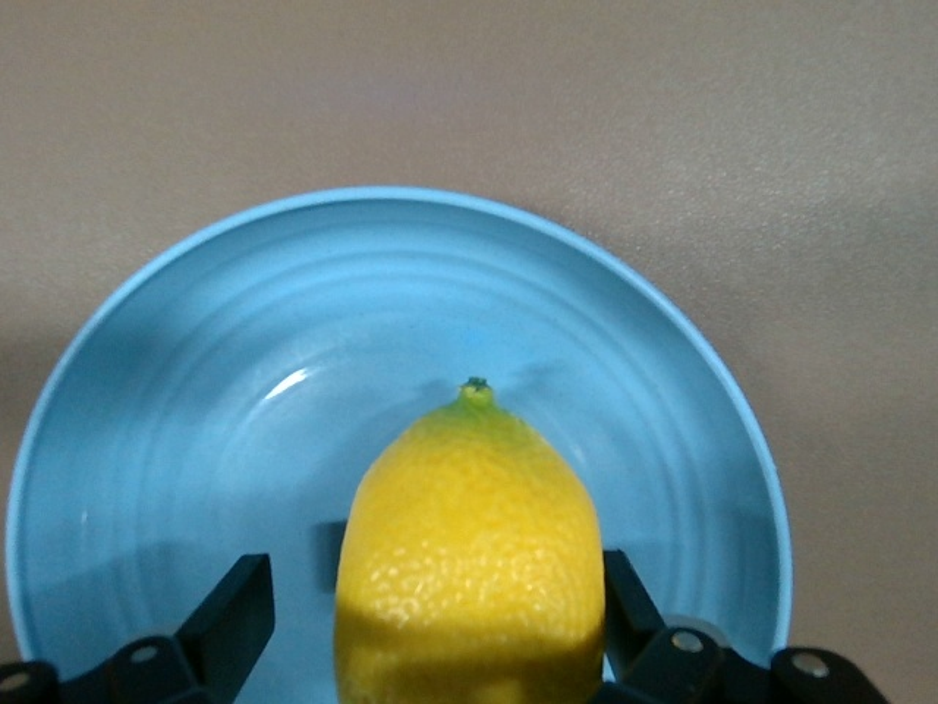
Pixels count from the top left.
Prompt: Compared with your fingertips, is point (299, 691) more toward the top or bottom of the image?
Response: bottom

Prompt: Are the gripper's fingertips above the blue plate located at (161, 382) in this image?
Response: no

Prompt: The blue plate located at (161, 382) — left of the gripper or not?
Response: yes

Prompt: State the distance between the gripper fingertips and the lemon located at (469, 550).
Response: around 0.066 m

